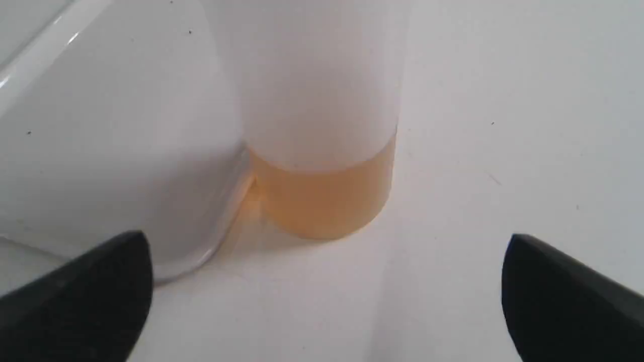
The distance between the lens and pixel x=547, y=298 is 9.5 centimetres.
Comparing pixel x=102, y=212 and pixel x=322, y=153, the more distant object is pixel x=102, y=212.
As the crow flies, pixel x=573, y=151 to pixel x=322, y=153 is 16.2 centimetres.
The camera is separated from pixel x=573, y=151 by 25.2 centimetres.
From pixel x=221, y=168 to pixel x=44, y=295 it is 17.9 centimetres.
